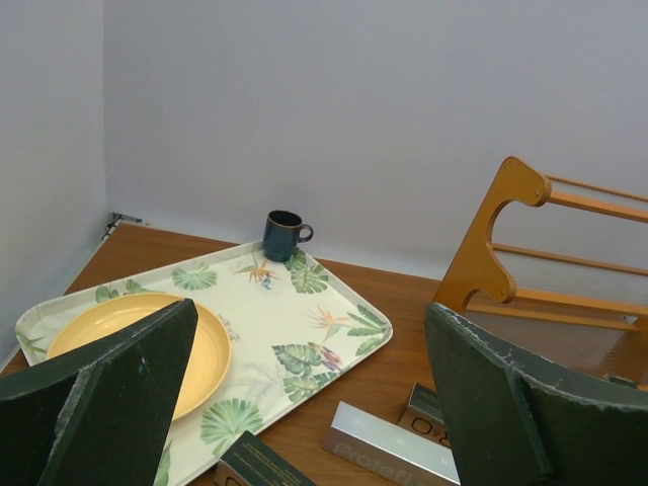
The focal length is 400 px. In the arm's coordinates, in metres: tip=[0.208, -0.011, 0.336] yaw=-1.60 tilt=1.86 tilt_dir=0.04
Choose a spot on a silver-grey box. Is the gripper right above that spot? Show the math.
Silver-grey box: at (362, 439)
Going straight down, the gripper lands: below the picture
Error right in the picture ≈ 0.118 m
Error up in the picture ≈ 0.141 m
Picture right, in the arm's axes = (cos(yaw), sin(yaw)) = (cos(-1.60), sin(-1.60)) = (-0.029, -1.000)
Picture up, in the arm's axes = (-sin(yaw), cos(yaw)) = (1.000, -0.029)
Move = error right × picture right + error up × picture up = 0.118 × (-0.029, -1.000) + 0.141 × (1.000, -0.029) = (0.138, -0.122) m
Target = tip + move = (0.208, -0.011) + (0.138, -0.122) = (0.346, -0.133) m
Length of the move = √(0.138² + (-0.122)²) = 0.184 m
Lined up (within 0.02 m)? 0.184 ≥ 0.02, so no
